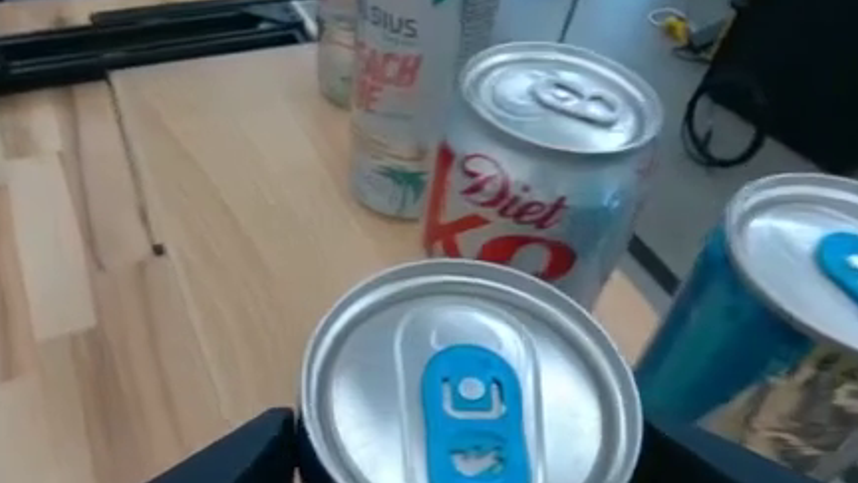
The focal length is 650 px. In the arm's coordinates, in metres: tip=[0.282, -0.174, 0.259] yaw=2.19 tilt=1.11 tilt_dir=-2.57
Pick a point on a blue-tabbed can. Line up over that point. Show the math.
Blue-tabbed can: at (469, 480)
Where the gripper would land: (469, 430)
Gap right in the image: about -0.004 m
Gap up in the image: about -0.017 m
Image right, in the arm's axes = (cos(yaw), sin(yaw)) = (cos(2.19), sin(2.19)) = (-0.580, 0.814)
Image up, in the arm's axes = (-sin(yaw), cos(yaw)) = (-0.814, -0.580)
Move = gap right * image right + gap up * image up = -0.004 * (-0.580, 0.814) + (-0.017) * (-0.814, -0.580) = (0.016, 0.007) m
Target = tip + move = (0.282, -0.174) + (0.016, 0.007) = (0.298, -0.167) m
Length of the move = sqrt(0.016^2 + 0.007^2) = 0.017 m
Lined up to begin with (within 0.02 m)? 0.017 < 0.02, so yes
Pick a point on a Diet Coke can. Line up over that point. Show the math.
Diet Coke can: at (541, 165)
Where the gripper would land: (469, 430)
Gap right in the image: about 0.022 m
Gap up in the image: about 0.080 m
Image right, in the arm's axes = (cos(yaw), sin(yaw)) = (cos(2.19), sin(2.19)) = (-0.580, 0.814)
Image up, in the arm's axes = (-sin(yaw), cos(yaw)) = (-0.814, -0.580)
Move = gap right * image right + gap up * image up = 0.022 * (-0.580, 0.814) + 0.080 * (-0.814, -0.580) = (-0.078, -0.028) m
Target = tip + move = (0.282, -0.174) + (-0.078, -0.028) = (0.204, -0.202) m
Length of the move = sqrt((-0.078)^2 + (-0.028)^2) = 0.083 m
Lined up to begin with (within 0.02 m)? 0.083 >= 0.02, so no
